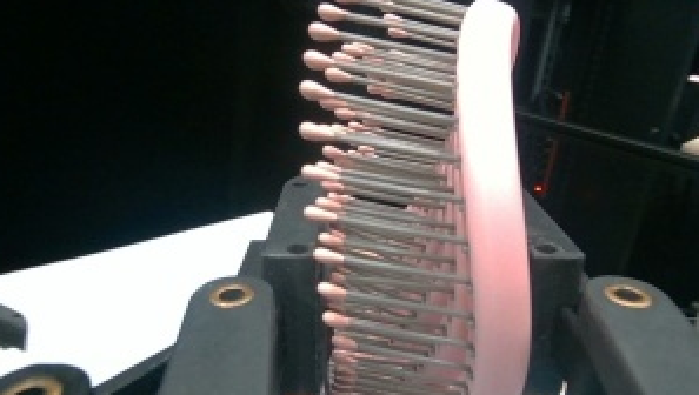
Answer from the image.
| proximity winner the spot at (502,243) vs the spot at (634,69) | the spot at (502,243) |
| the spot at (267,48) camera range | 136 centimetres |
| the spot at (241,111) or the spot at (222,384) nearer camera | the spot at (222,384) |
